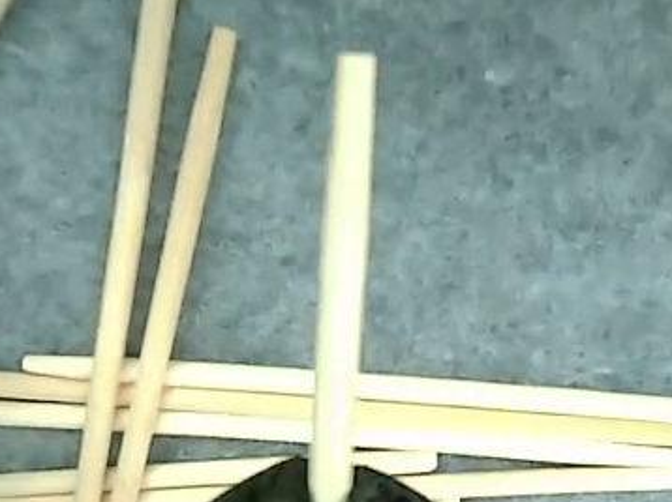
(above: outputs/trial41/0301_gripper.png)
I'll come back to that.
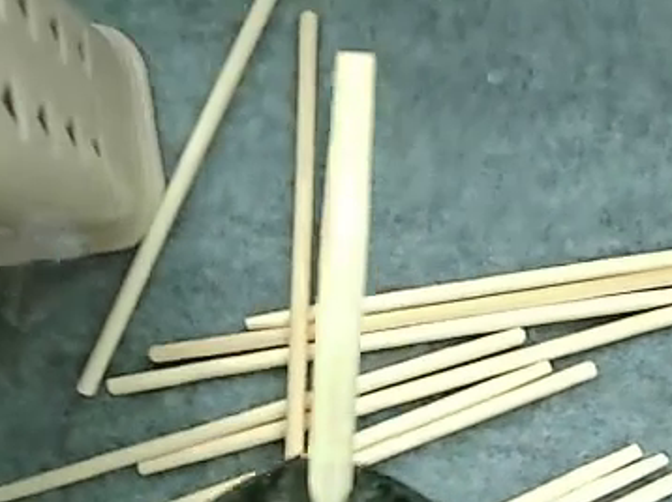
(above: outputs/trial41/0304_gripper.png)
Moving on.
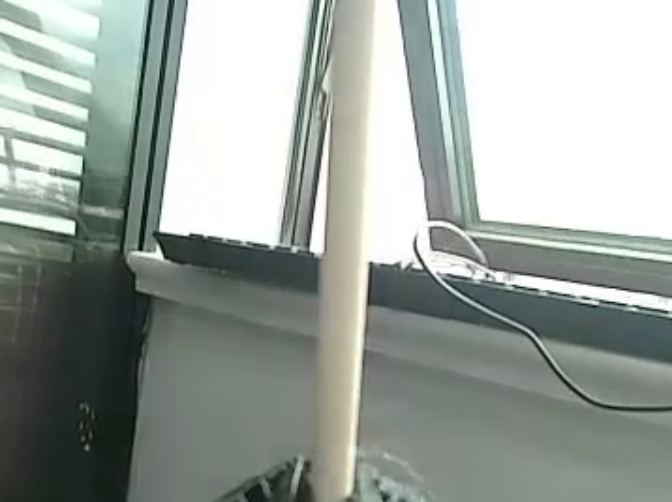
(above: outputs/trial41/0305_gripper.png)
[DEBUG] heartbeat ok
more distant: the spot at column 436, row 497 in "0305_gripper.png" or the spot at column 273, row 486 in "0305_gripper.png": the spot at column 436, row 497 in "0305_gripper.png"
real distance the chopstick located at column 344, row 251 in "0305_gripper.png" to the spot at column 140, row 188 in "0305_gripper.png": 60.8 cm
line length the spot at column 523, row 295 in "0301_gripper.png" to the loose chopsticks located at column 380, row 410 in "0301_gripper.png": 3.9 cm
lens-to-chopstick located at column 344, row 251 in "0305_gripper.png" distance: 11.3 cm
